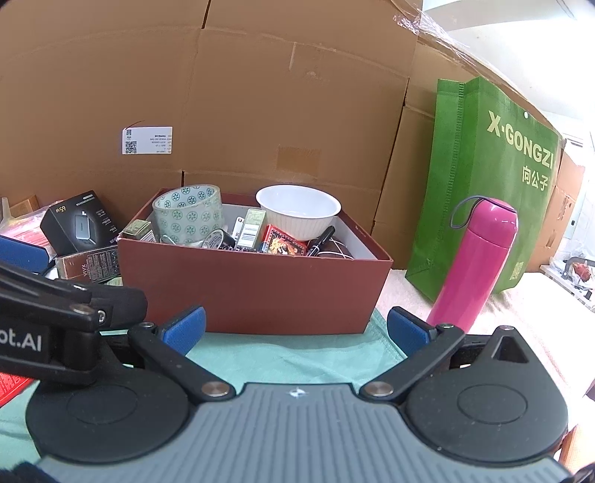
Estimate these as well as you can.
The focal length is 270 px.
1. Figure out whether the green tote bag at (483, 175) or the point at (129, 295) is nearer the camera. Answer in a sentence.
Of the two, the point at (129, 295) and the green tote bag at (483, 175), the one nearest the camera is the point at (129, 295).
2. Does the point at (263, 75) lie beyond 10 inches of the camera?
yes
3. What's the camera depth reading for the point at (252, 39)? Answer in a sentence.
In this image, the depth of the point at (252, 39) is roughly 12.3 inches.
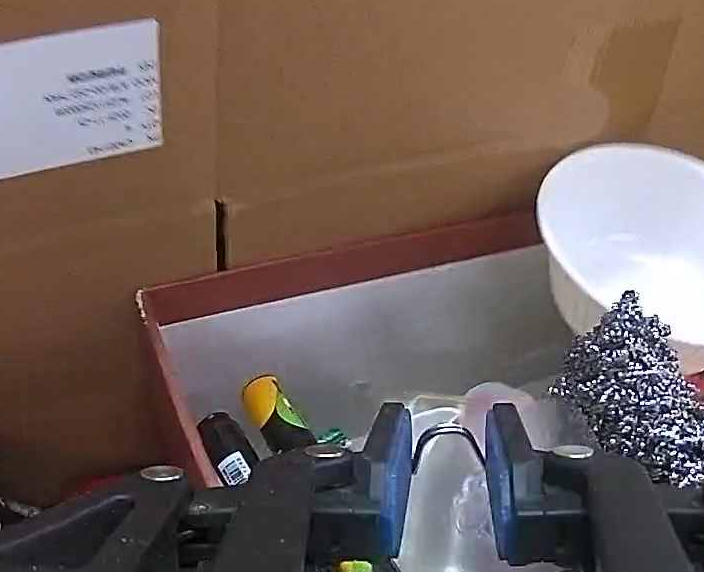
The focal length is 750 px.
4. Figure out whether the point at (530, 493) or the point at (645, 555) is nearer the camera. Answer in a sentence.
Of the two, the point at (645, 555) and the point at (530, 493), the one nearest the camera is the point at (645, 555).
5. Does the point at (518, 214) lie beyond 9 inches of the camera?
yes
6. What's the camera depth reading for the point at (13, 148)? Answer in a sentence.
In this image, the depth of the point at (13, 148) is roughly 7.8 inches.
